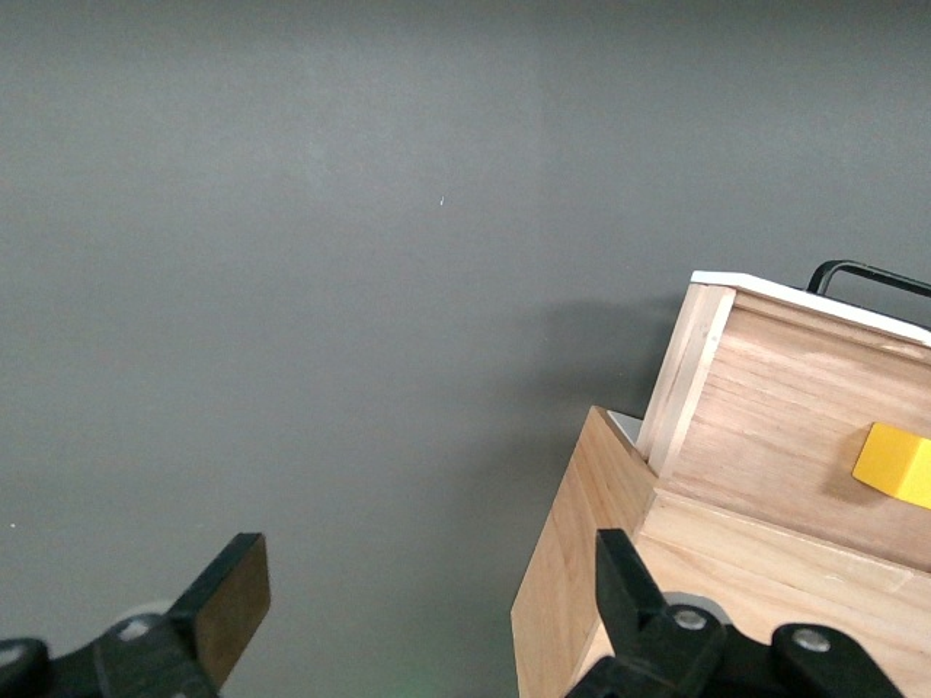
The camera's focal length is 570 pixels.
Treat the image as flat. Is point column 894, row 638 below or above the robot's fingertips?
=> below
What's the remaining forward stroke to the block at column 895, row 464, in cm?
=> 25.6
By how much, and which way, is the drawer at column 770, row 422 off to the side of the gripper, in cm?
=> 25.3 to the right
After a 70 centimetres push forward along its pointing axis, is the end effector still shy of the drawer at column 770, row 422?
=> no
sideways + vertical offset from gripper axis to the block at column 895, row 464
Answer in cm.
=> 33.1 to the right, then 4.3 down
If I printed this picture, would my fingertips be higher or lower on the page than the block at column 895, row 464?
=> lower
